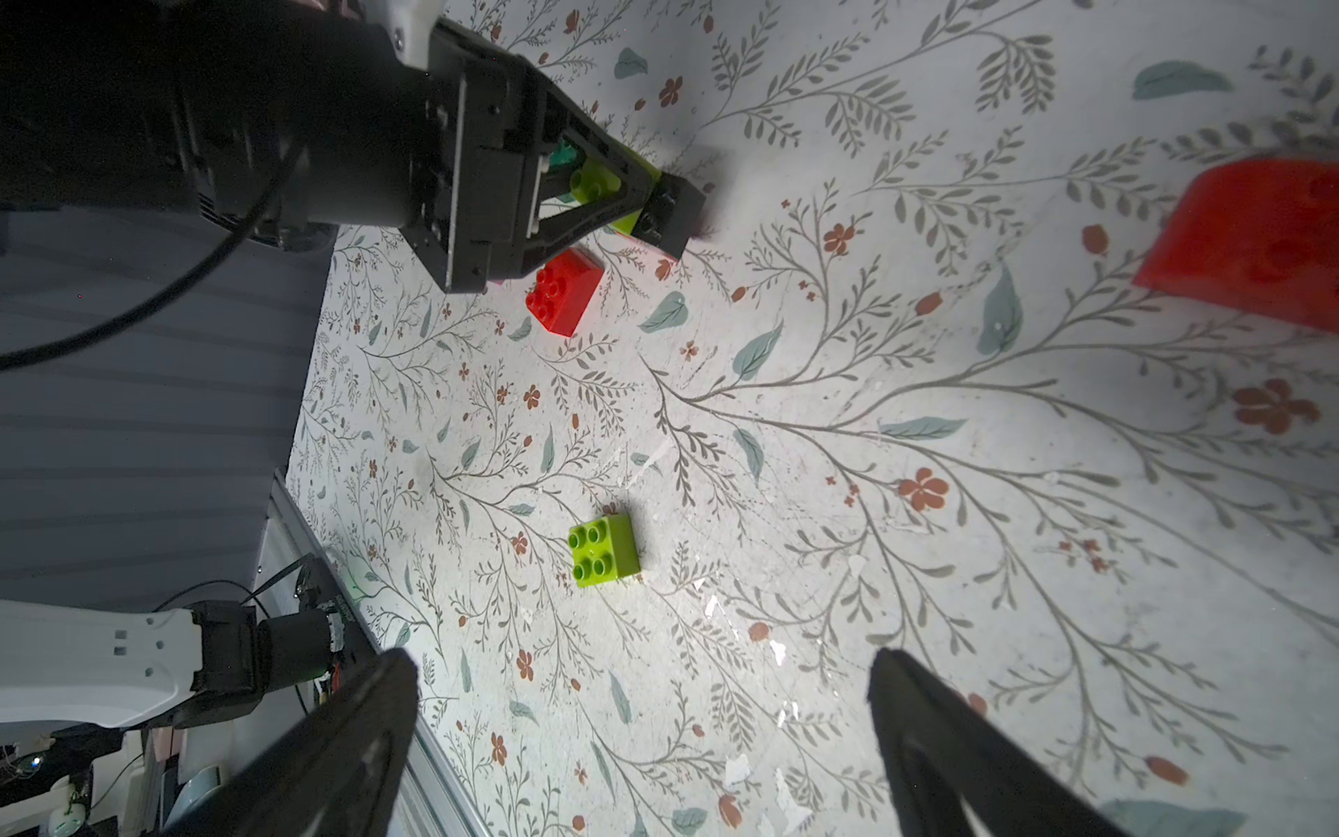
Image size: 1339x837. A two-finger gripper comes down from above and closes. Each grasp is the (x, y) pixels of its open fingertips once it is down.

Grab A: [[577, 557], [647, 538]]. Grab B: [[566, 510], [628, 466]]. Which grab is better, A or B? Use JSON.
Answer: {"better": "A", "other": "misses"}

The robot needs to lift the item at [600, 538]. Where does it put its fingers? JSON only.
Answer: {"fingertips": [[598, 508], [616, 594]]}

